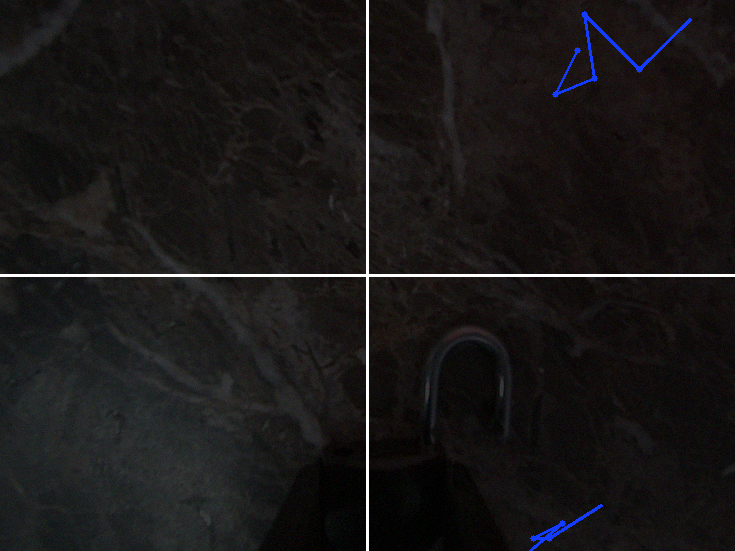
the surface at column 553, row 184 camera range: 0.103 meters
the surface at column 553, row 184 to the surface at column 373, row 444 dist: 0.085 meters
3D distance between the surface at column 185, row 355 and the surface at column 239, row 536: 0.048 meters
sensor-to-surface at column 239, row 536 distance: 0.097 meters
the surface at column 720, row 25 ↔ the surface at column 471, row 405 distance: 0.131 meters
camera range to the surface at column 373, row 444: 0.098 meters
